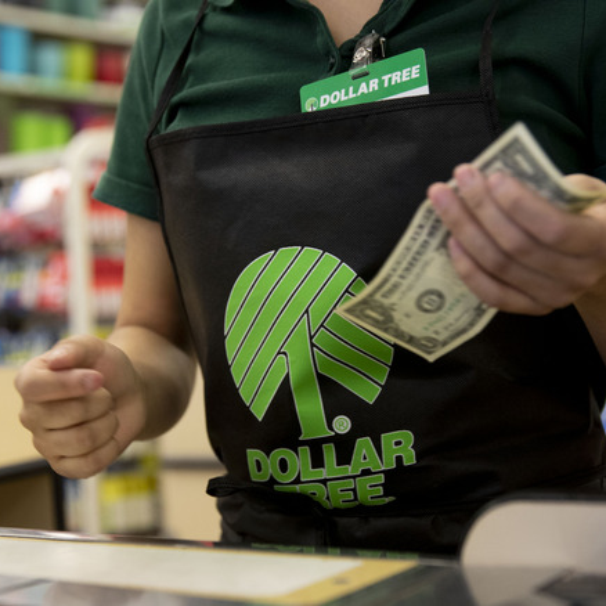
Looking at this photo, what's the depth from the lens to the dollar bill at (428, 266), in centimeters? The depth is 79.7 centimeters.
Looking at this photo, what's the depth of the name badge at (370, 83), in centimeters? The depth is 89.5 centimeters.
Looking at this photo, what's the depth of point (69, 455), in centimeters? The depth is 88.5 centimeters.
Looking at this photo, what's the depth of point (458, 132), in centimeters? The depth is 87.6 centimeters.
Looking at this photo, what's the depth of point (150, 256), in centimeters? The depth is 97.6 centimeters.
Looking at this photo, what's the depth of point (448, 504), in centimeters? The depth is 87.4 centimeters.
